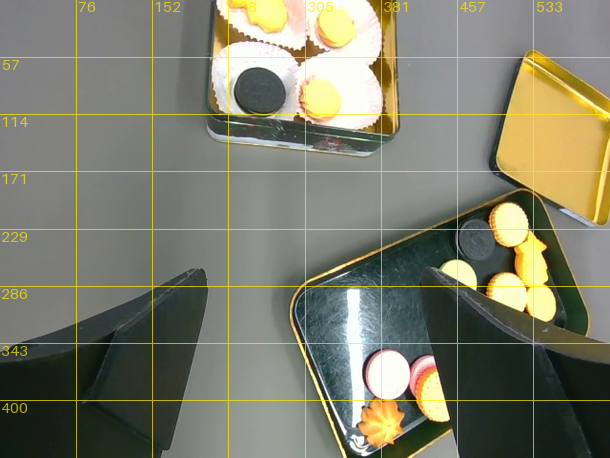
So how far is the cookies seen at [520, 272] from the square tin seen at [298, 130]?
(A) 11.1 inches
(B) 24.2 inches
A
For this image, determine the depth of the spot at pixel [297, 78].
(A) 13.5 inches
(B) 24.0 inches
A
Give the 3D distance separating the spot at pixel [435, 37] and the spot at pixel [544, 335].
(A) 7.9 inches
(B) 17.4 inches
B
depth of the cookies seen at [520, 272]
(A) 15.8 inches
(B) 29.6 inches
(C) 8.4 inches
A
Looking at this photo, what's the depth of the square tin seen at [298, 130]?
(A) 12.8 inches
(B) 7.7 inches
A
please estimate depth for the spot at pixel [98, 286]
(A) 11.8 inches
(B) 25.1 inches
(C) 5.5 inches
A
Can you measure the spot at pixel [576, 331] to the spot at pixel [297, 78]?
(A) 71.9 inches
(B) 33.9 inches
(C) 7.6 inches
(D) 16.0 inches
D
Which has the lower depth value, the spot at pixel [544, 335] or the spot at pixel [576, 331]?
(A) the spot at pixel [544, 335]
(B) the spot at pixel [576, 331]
A
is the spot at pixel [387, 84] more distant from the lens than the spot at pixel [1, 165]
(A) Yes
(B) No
A
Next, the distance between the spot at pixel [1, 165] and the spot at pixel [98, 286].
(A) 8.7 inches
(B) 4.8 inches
B
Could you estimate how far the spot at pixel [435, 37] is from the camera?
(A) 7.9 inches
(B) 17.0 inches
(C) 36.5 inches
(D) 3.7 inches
B
